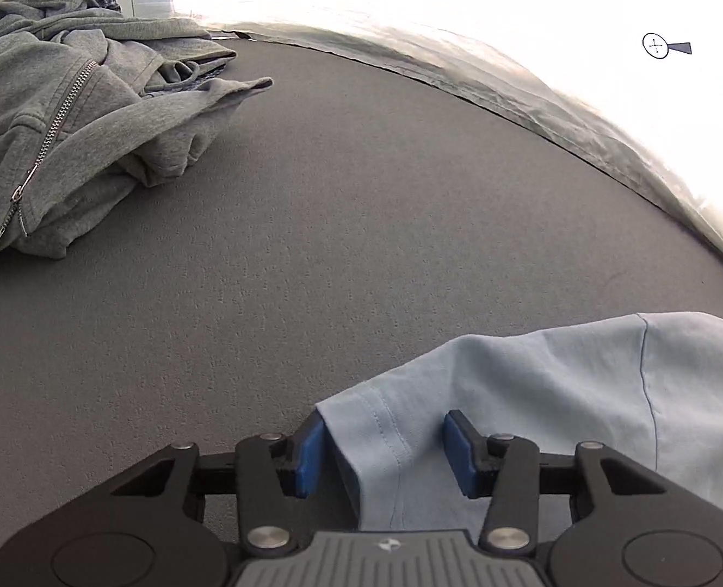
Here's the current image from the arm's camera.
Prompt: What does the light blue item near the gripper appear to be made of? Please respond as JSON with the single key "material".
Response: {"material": "fabric"}

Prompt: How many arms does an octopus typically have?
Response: An octopus typically has eight arms.

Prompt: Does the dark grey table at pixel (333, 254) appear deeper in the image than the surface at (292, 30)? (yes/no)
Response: no

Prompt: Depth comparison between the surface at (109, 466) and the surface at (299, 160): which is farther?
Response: the surface at (299, 160)

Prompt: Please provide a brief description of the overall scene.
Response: A gripper with two jaws is positioned over a dark grey surface, with a light blue piece of cloth at its fingers. A crumpled grey garment with a metal zip lies at the upper left. Beyond the curved edge of the surface, the background is very bright, with pale, wrinkled material along the edge.

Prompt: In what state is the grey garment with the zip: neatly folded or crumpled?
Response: Crumpled in a heap

